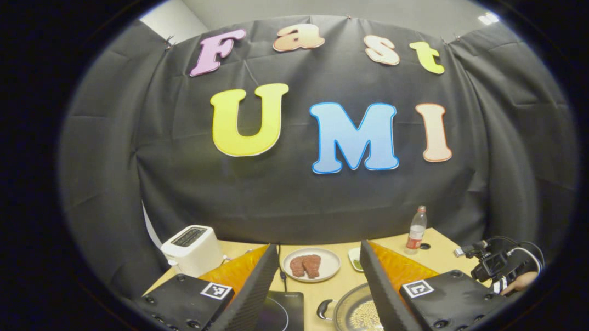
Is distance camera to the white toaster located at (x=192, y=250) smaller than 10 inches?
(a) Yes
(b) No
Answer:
(b) No
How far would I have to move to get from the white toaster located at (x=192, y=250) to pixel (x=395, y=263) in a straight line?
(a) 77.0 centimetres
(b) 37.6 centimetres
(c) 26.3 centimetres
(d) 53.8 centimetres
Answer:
(d) 53.8 centimetres
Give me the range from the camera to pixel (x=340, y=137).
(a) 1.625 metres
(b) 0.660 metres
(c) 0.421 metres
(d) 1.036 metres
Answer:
(b) 0.660 metres
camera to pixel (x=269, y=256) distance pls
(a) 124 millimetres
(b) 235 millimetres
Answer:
(a) 124 millimetres
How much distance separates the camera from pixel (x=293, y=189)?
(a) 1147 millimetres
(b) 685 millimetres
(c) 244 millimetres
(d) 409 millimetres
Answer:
(b) 685 millimetres
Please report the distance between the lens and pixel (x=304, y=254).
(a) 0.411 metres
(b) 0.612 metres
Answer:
(b) 0.612 metres
